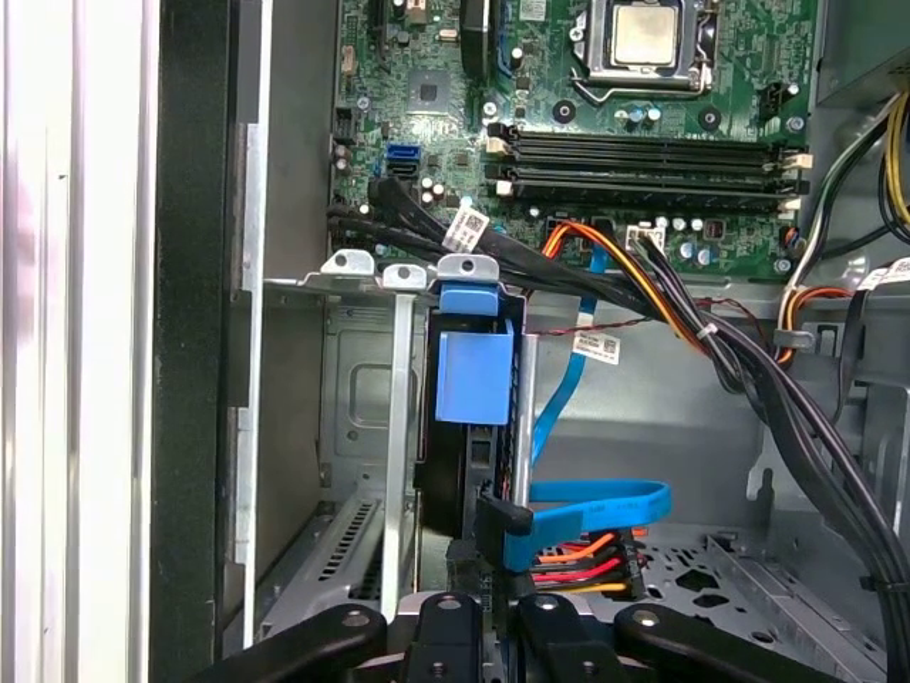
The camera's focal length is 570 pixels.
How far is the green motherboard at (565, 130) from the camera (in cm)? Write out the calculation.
Actual size ≈ 23.4 cm
Edge pixels: (357, 122), (803, 140)
Size in pixels = √((803 − 357)² + (140 − 122)²) = 446 px
Depth = focal length × actual size / size in pixels = 570 × 23.4 / 446 = 29.9 cm
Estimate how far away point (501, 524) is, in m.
0.139
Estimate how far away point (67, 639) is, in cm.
34.3
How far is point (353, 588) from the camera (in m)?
0.214
